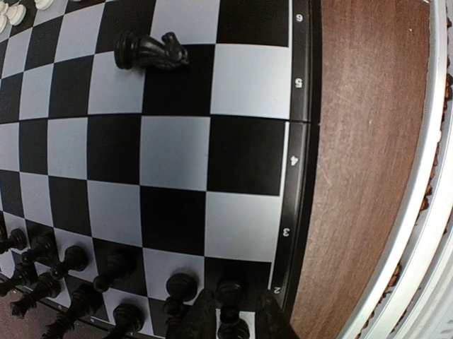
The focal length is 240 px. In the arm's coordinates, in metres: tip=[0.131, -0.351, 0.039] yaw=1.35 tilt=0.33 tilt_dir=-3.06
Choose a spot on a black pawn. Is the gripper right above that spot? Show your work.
Black pawn: at (76, 260)
Spot straight below the gripper: (237, 288)
Offset right in the image ~ -0.088 m
Offset up in the image ~ 0.005 m
Image right, in the arm's axes = (cos(yaw), sin(yaw)) = (cos(1.35), sin(1.35)) = (0.219, 0.976)
Image up, in the arm's axes = (-sin(yaw), cos(yaw)) = (-0.976, 0.219)
Move = offset right * image right + offset up * image up = -0.088 * (0.219, 0.976) + 0.005 * (-0.976, 0.219) = (-0.024, -0.085) m
New position = tip + move = (0.131, -0.351) + (-0.024, -0.085) = (0.107, -0.436) m
Distance to move = sqrt((-0.024)**2 + (-0.085)**2) = 0.088 m
Lined up (within 0.02 m)? 0.088 >= 0.02, so no
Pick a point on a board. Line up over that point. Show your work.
Board: at (182, 169)
Spot straight below the gripper: (237, 288)
Offset right in the image ~ -0.025 m
Offset up in the image ~ 0.055 m
Image right, in the arm's axes = (cos(yaw), sin(yaw)) = (cos(1.35), sin(1.35)) = (0.219, 0.976)
Image up, in the arm's axes = (-sin(yaw), cos(yaw)) = (-0.976, 0.219)
Move = offset right * image right + offset up * image up = -0.025 * (0.219, 0.976) + 0.055 * (-0.976, 0.219) = (-0.059, -0.012) m
New position = tip + move = (0.131, -0.351) + (-0.059, -0.012) = (0.072, -0.363) m
Distance to move = sqrt((-0.059)**2 + (-0.012)**2) = 0.060 m
Lined up before the move (within 0.02 m)? 0.060 >= 0.02, so no
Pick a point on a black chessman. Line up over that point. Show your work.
Black chessman: at (142, 51)
Spot straight below the gripper: (237, 288)
Offset right in the image ~ -0.039 m
Offset up in the image ~ 0.104 m
Image right, in the arm's axes = (cos(yaw), sin(yaw)) = (cos(1.35), sin(1.35)) = (0.219, 0.976)
Image up, in the arm's axes = (-sin(yaw), cos(yaw)) = (-0.976, 0.219)
Move = offset right * image right + offset up * image up = -0.039 * (0.219, 0.976) + 0.104 * (-0.976, 0.219) = (-0.110, -0.015) m
New position = tip + move = (0.131, -0.351) + (-0.110, -0.015) = (0.021, -0.366) m
Distance to move = sqrt((-0.110)**2 + (-0.015)**2) = 0.111 m
Lined up before the move (within 0.02 m)? 0.111 >= 0.02, so no
